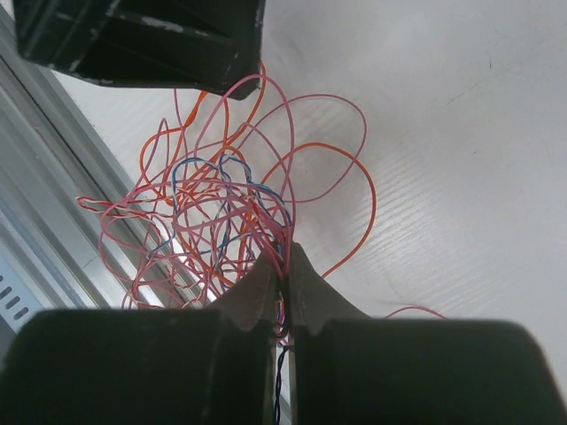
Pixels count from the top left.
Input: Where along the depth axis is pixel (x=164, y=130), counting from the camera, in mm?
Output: 233 millimeters.
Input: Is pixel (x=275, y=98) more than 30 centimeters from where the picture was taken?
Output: No.
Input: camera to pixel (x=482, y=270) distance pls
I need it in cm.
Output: 22.2 centimeters.
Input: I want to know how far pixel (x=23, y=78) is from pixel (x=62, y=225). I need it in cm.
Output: 10.9 centimeters.
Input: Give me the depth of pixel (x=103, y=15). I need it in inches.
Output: 3.4 inches.
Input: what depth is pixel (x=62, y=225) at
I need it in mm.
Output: 260 millimeters.
